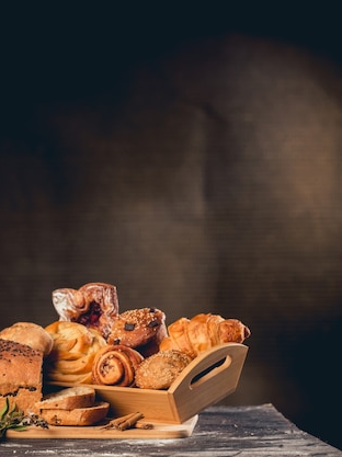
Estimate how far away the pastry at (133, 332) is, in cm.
400.9
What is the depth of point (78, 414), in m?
3.710
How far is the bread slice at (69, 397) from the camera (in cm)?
373.0
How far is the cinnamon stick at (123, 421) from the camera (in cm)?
369.0
